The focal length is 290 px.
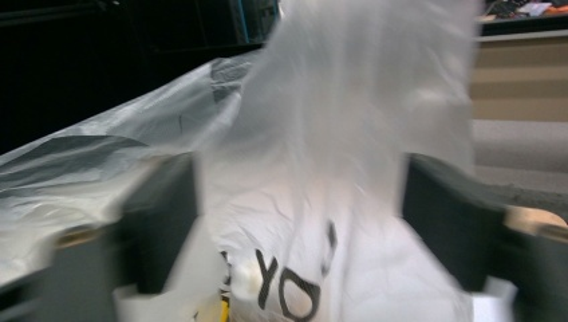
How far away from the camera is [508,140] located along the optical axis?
173.6 centimetres

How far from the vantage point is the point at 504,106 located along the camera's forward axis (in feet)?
4.157

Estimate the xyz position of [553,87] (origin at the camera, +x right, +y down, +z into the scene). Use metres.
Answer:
(1.085, -0.291, 1.161)

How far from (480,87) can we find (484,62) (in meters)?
0.110

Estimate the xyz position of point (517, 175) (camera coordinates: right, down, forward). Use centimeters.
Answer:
(118.8, 7.3, 146.4)

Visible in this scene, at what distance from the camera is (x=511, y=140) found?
1.730 m

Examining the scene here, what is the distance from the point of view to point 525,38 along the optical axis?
1118 millimetres

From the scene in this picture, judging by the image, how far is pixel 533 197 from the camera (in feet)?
4.329

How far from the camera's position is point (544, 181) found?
1.395 metres

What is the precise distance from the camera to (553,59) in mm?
1115

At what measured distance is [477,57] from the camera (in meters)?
1.213

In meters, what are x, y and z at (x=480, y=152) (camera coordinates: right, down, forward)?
(1.143, -0.048, 1.680)

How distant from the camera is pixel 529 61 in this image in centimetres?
114.8
